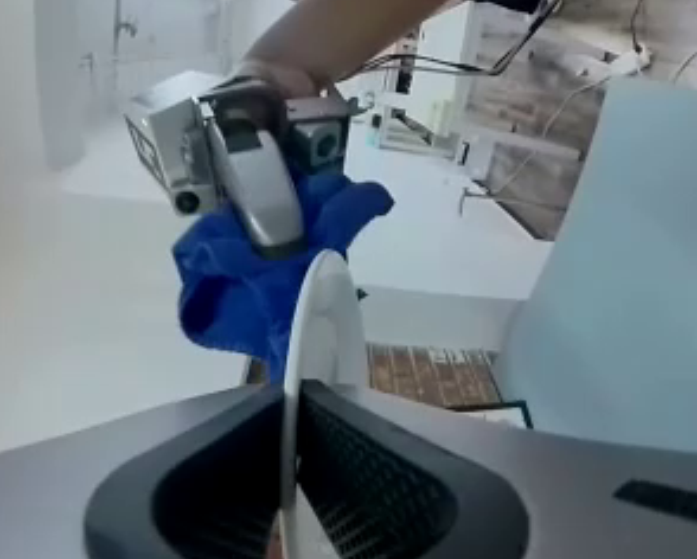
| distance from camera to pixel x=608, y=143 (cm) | 63 |
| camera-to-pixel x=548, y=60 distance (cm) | 193 |
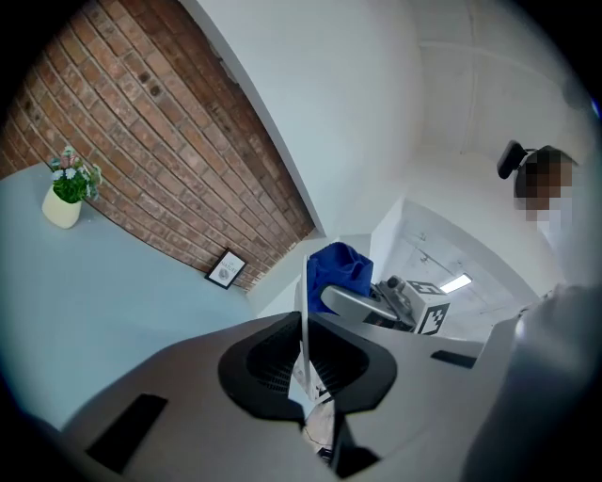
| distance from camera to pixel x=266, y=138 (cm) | 50 |
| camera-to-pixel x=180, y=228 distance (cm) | 49 |
